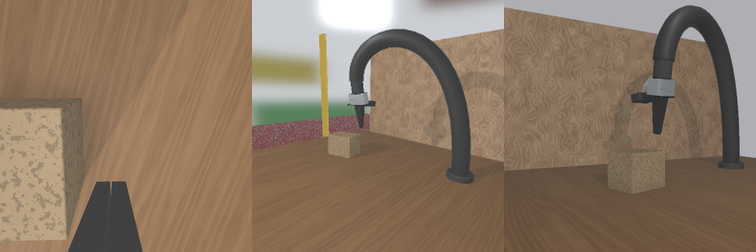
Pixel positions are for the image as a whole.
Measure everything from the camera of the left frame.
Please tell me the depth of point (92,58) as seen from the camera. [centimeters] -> Close to 20.9 centimeters.
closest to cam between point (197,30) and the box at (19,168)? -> Looks like the box at (19,168).
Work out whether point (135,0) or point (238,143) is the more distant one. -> Point (238,143) is more distant.
